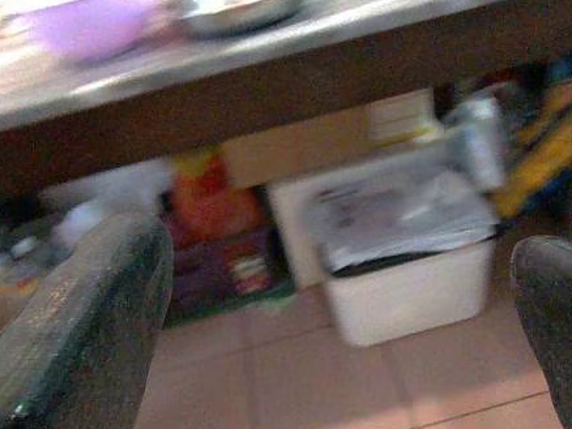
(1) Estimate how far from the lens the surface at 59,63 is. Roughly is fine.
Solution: The surface at 59,63 lies at roughly 0.56 m from the camera.
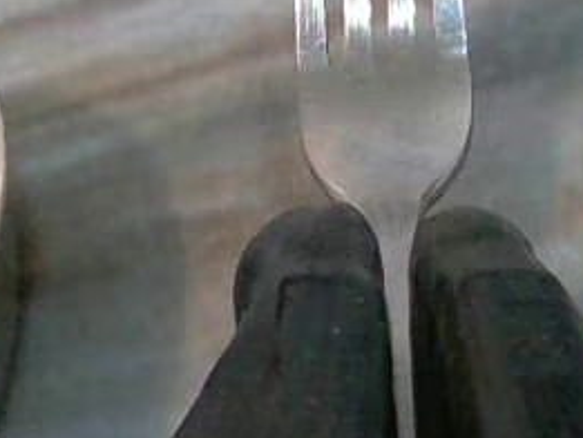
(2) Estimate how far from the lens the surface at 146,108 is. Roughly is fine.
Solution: The surface at 146,108 lies at roughly 0.18 m from the camera.
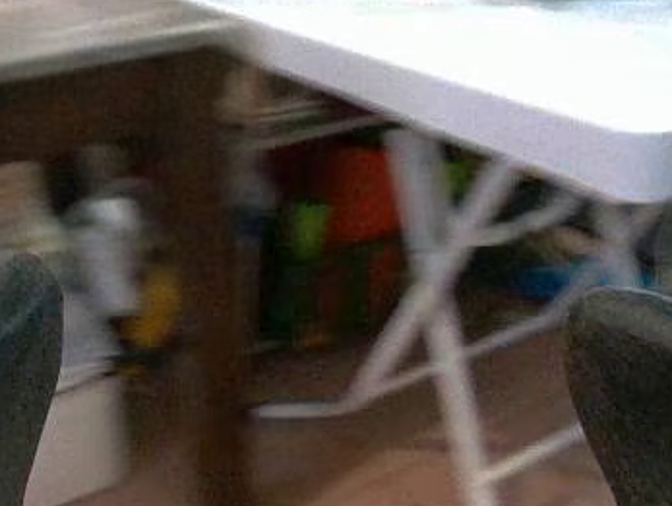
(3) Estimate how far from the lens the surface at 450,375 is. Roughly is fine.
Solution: The surface at 450,375 lies at roughly 0.97 m from the camera.
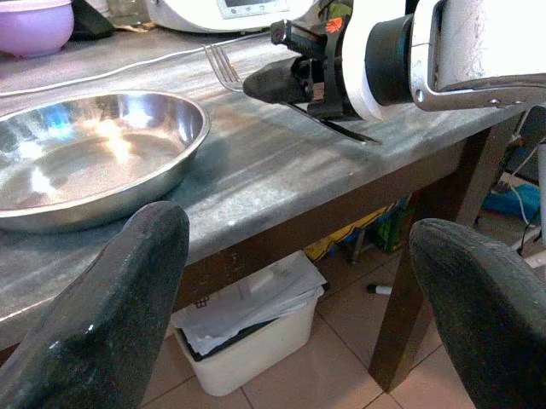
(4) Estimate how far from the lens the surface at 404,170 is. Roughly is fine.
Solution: The surface at 404,170 lies at roughly 0.29 m from the camera.
